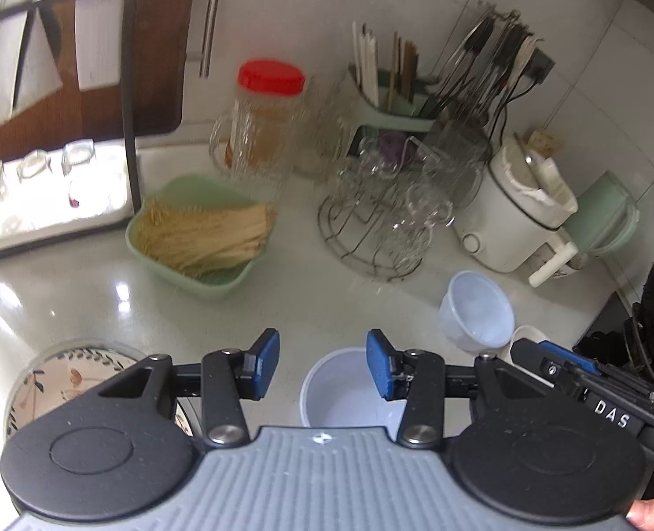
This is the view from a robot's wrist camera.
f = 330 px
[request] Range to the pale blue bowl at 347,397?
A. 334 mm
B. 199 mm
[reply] A
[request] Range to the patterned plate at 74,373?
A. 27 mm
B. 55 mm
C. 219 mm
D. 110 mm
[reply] C
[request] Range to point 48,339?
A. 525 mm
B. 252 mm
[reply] B
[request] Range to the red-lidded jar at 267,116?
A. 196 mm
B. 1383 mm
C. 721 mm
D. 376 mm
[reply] D
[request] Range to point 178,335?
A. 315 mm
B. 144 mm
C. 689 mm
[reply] A
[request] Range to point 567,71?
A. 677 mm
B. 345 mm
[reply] A
